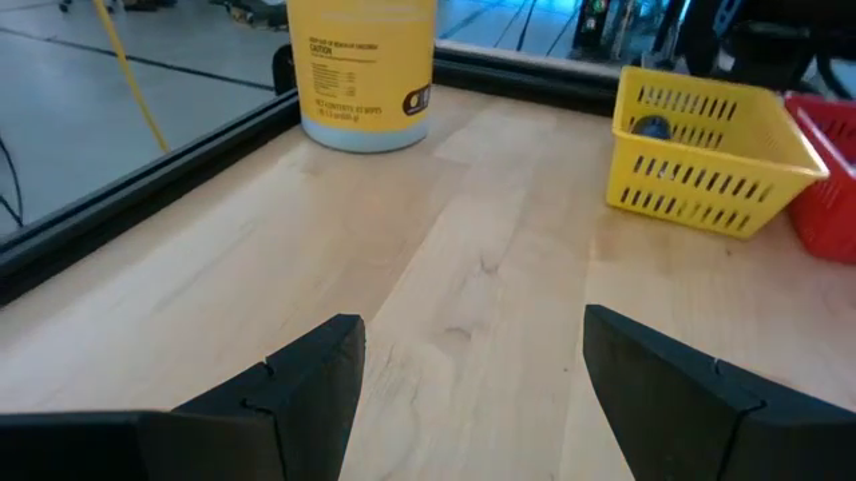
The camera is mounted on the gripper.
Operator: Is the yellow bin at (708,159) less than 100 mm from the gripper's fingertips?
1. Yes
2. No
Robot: 2. No
